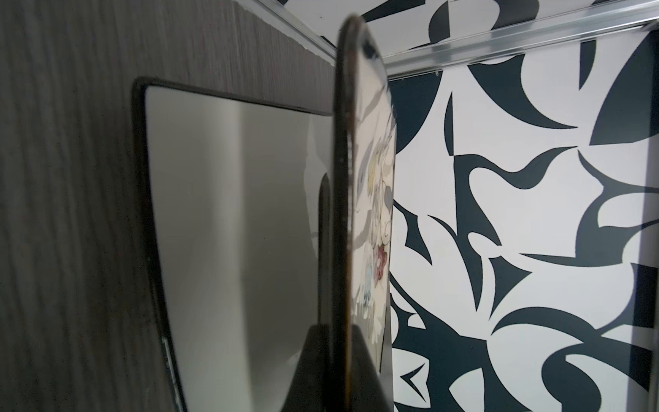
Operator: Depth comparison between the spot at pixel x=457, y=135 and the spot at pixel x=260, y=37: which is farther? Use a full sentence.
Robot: Measured from the camera, the farther of the spot at pixel x=457, y=135 and the spot at pixel x=260, y=37 is the spot at pixel x=457, y=135.
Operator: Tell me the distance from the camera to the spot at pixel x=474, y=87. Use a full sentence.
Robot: Looking through the camera, the spot at pixel x=474, y=87 is about 423 millimetres away.
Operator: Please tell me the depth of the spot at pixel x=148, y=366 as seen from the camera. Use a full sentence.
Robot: The camera is separated from the spot at pixel x=148, y=366 by 119 millimetres.
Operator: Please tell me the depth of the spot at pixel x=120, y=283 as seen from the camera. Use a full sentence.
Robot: The depth of the spot at pixel x=120, y=283 is 108 millimetres.
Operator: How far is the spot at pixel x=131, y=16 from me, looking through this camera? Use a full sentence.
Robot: Seen from the camera, the spot at pixel x=131, y=16 lies at a depth of 108 millimetres.
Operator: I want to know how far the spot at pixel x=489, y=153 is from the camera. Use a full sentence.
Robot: In this image, the depth of the spot at pixel x=489, y=153 is roughly 431 millimetres.
